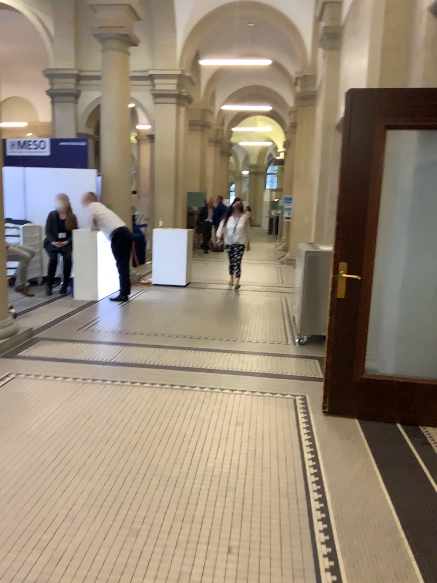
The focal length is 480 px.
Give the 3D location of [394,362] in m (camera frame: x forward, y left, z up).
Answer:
(3.54, -1.29, -0.56)

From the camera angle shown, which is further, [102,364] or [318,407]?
[102,364]

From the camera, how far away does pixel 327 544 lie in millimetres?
2082

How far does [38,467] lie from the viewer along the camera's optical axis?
2.62 m

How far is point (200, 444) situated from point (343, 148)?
2.07 m

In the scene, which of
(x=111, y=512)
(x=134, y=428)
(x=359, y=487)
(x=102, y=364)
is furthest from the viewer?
(x=102, y=364)

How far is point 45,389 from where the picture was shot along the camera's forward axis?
12.0ft

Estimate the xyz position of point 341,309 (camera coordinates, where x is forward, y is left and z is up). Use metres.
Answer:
(3.20, -0.82, -0.16)

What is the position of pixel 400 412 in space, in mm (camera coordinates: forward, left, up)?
(3285, -1241, -862)

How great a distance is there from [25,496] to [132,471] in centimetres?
54

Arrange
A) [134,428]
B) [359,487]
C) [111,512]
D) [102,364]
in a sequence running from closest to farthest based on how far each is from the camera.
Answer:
[111,512]
[359,487]
[134,428]
[102,364]

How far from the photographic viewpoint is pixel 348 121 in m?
3.06

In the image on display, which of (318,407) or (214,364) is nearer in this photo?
(318,407)

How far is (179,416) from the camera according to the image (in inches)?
130

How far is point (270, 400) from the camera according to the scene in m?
3.66

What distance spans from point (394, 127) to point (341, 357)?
1514mm

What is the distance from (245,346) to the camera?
486 cm

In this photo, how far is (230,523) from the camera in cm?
220

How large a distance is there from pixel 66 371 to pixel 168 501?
210 centimetres

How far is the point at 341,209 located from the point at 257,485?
1761mm

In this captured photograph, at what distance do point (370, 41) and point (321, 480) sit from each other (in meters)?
3.43

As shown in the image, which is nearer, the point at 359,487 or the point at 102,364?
the point at 359,487

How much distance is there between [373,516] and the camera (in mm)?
2273
